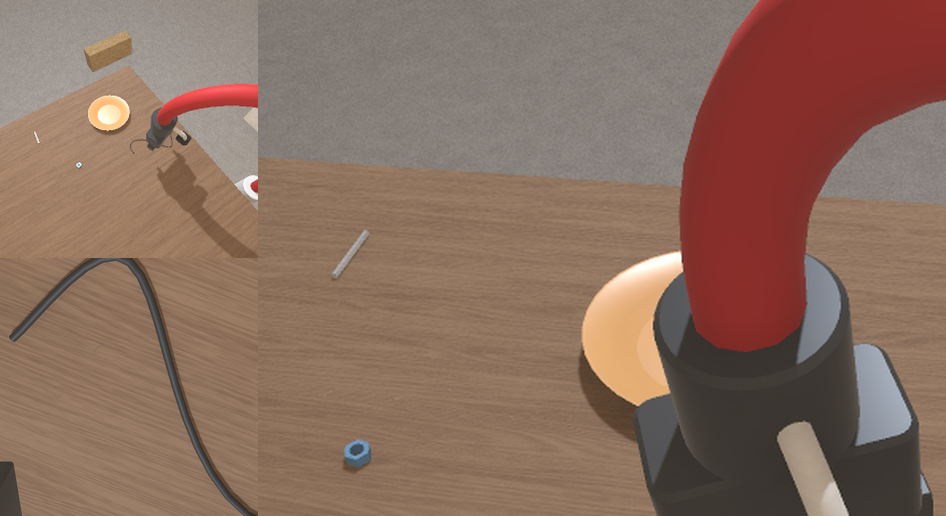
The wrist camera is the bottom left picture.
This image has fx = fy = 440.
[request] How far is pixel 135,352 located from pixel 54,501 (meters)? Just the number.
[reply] 0.108
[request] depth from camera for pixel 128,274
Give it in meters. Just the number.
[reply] 0.189
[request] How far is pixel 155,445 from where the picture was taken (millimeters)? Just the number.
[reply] 225
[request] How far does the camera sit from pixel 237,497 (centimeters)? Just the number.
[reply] 22.8
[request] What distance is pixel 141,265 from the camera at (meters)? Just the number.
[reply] 0.186
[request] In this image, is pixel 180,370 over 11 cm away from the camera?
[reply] yes
